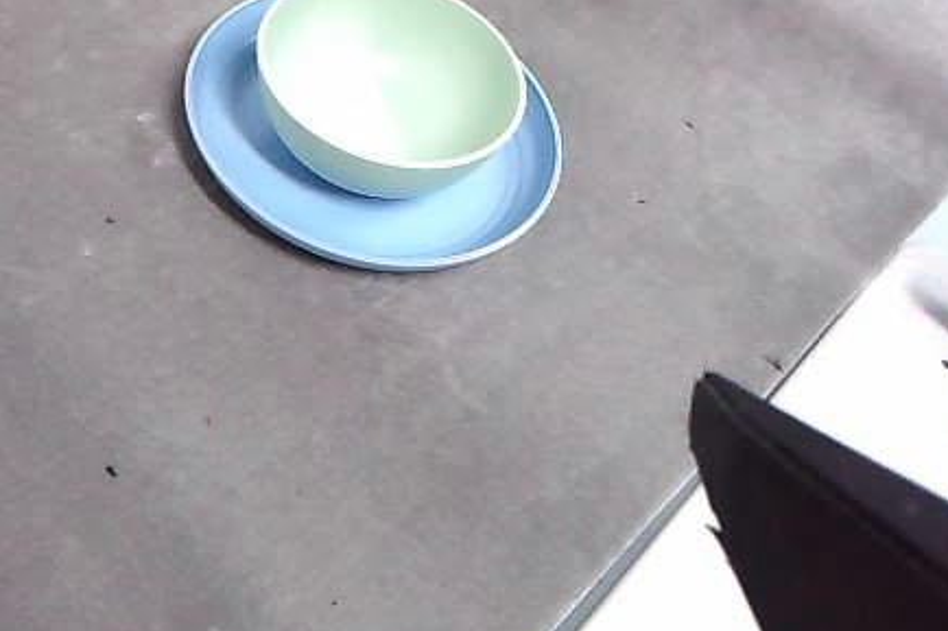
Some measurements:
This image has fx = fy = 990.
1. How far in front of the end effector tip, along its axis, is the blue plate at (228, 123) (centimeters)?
37.9
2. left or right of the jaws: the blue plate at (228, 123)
left
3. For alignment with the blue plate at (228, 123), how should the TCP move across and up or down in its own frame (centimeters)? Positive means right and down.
(-5.3, 8.4)
